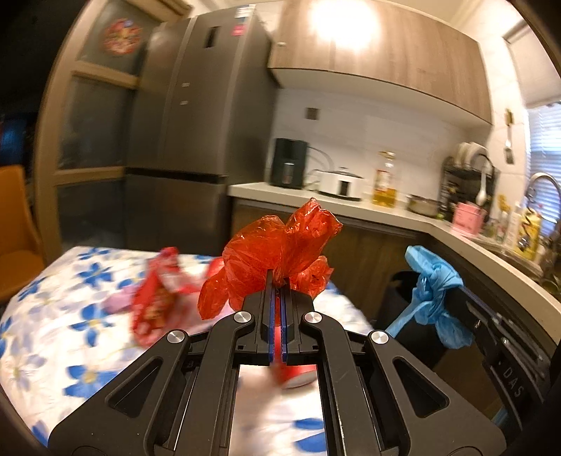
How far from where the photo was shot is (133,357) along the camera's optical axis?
0.20 m

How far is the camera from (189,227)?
976mm

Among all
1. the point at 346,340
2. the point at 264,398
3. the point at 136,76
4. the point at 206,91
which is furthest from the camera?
the point at 136,76

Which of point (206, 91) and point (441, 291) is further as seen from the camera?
point (206, 91)

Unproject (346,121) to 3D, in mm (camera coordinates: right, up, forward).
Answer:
(481, 709, 1322)

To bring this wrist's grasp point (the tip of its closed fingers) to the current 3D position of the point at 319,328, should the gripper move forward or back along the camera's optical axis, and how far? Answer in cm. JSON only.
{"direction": "back", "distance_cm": 5.8}

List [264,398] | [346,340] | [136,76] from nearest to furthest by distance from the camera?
[346,340]
[264,398]
[136,76]

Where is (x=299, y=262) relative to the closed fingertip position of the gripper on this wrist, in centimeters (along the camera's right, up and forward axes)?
(1.1, 1.6, -2.8)

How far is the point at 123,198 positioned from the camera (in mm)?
1076

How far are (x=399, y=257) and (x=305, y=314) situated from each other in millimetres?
1006

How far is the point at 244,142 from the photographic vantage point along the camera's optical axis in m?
1.05

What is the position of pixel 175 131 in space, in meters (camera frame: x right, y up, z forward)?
(-0.497, 0.446, 0.887)

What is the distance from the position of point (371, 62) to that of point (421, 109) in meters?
0.52

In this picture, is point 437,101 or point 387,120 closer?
point 437,101

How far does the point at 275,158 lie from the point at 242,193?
0.39 meters

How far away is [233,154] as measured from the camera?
38.22 inches

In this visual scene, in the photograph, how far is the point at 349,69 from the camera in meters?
0.93

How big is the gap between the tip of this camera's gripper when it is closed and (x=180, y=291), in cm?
15.6

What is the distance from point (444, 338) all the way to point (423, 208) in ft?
4.17

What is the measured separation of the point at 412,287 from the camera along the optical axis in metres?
0.47

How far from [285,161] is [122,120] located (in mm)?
1101

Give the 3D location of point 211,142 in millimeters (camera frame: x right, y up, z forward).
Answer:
(-293, 356, 860)

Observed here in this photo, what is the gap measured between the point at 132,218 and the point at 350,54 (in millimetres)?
1622

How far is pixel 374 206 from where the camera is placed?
1.09 metres

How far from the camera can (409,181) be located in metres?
1.30

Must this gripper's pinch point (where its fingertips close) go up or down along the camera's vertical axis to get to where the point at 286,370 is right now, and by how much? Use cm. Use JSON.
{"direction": "down", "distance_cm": 14.1}

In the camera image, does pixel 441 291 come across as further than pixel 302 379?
No
